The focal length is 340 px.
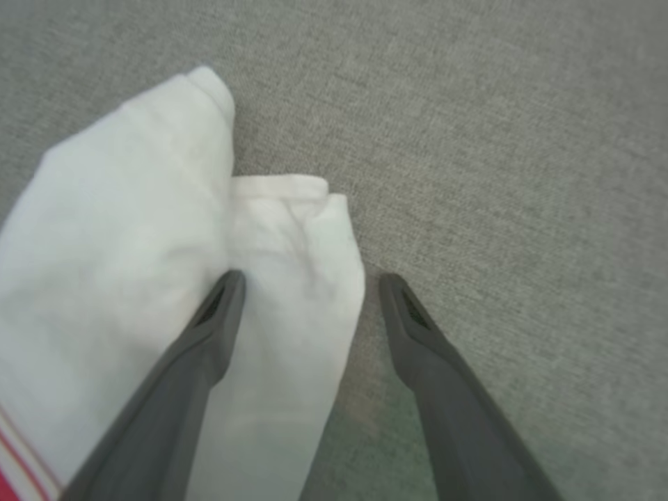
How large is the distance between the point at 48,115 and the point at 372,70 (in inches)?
4.14

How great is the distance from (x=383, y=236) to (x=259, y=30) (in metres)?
0.08

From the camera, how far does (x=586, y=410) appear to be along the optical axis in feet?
0.33

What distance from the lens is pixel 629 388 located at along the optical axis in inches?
4.01

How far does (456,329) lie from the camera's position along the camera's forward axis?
100 millimetres

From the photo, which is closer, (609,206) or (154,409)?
(154,409)

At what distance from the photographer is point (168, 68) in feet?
0.34

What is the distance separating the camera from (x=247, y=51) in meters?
0.10

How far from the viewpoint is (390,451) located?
0.317ft

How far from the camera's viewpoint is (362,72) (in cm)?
10.7

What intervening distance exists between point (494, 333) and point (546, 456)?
3.7 centimetres

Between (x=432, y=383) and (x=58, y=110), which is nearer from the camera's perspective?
(x=432, y=383)

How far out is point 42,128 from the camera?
0.10 m

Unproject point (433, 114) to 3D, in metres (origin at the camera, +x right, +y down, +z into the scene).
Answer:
(0.030, -0.042, 0.107)

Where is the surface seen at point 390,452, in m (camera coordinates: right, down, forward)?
(0.015, 0.056, 0.096)

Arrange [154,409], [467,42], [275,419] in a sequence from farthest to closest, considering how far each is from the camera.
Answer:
[467,42]
[275,419]
[154,409]

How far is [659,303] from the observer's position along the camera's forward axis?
10.5cm

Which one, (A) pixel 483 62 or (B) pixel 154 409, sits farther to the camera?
(A) pixel 483 62

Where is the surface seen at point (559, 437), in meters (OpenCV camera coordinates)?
(0.063, 0.052, 0.099)

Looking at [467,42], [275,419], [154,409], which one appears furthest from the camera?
[467,42]

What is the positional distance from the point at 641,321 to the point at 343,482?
0.318 feet

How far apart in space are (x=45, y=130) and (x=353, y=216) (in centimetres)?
10.2

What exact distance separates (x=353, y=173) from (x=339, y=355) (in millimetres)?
53
